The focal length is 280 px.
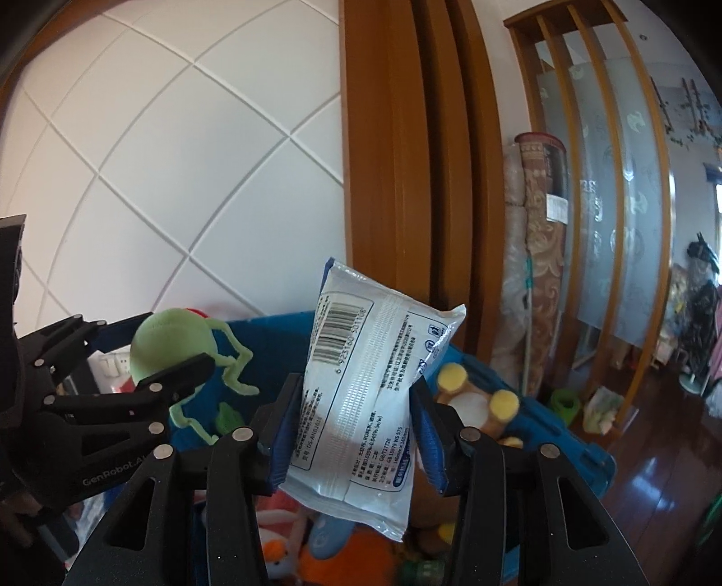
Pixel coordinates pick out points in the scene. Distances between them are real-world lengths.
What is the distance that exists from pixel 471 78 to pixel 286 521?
1045mm

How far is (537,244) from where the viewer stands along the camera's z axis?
2.585 ft

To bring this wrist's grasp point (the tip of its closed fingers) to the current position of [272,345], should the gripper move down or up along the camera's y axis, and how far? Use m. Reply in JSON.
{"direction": "down", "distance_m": 0.049}

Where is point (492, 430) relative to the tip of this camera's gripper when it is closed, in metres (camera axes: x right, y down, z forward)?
(0.131, 0.085, 0.098)

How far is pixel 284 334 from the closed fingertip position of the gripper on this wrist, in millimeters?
471

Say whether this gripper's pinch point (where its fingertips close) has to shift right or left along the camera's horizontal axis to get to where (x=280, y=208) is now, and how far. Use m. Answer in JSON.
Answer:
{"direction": "left", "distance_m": 0.199}

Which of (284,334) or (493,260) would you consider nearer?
(284,334)

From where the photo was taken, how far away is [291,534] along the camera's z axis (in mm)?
185

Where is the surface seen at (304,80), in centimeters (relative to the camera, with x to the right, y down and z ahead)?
(-14.6, -62.2, 57.5)

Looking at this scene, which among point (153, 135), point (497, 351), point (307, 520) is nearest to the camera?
point (307, 520)

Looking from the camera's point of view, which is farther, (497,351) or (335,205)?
(497,351)

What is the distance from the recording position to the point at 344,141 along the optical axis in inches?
23.42

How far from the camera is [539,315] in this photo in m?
0.831

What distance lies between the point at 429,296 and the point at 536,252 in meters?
0.455

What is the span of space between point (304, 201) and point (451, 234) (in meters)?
0.395

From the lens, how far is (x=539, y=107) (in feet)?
2.631

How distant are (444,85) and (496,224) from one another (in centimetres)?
43.0

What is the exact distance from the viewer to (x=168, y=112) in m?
0.480

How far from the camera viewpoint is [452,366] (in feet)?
0.878

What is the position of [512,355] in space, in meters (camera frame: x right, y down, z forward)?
(0.563, 0.185, 0.885)

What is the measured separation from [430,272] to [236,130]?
63.7cm

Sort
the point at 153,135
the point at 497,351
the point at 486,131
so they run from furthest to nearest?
the point at 497,351 > the point at 486,131 > the point at 153,135

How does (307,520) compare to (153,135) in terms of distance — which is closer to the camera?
(307,520)

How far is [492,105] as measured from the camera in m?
0.606

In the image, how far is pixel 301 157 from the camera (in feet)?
2.123

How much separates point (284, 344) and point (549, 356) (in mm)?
1072

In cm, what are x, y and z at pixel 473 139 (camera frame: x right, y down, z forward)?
(33.1, -47.1, 64.2)
